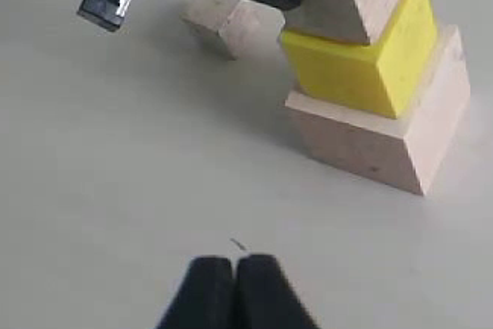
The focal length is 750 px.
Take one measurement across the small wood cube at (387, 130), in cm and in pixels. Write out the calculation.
True size ≈ 10.8 cm
Endpoints: (318, 159), (470, 97)
Apparent size = sqrt((470 - 318)^2 + (159 - 97)^2) = 164 px
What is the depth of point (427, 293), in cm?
45.0
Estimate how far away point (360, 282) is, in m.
0.47
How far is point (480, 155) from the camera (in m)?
0.48
